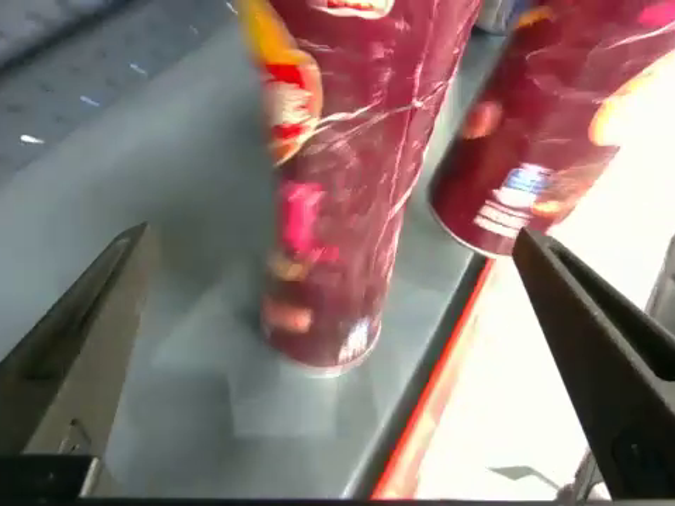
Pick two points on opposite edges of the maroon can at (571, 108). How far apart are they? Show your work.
True span ≈ 6.1 cm
Opposite edges: (502, 59), (619, 142)
Apparent span = sqrt((619 - 502)^2 + (142 - 59)^2) = 143 px
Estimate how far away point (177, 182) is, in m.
0.33
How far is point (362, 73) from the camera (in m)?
0.12
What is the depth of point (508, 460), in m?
0.24
